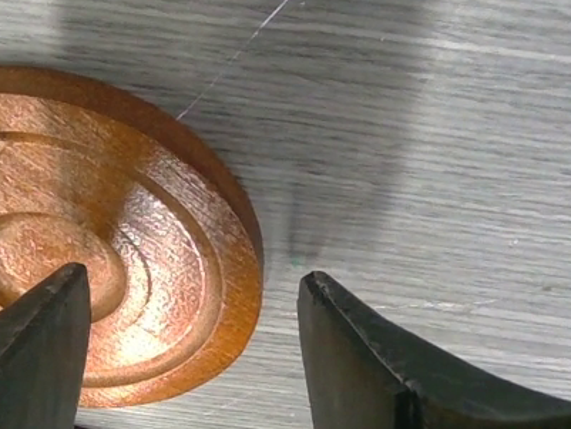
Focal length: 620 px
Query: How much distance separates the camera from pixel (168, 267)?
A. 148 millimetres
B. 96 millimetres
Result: A. 148 millimetres
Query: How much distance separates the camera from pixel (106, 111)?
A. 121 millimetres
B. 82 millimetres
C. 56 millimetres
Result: A. 121 millimetres
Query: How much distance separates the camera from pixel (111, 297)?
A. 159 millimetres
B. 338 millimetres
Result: A. 159 millimetres
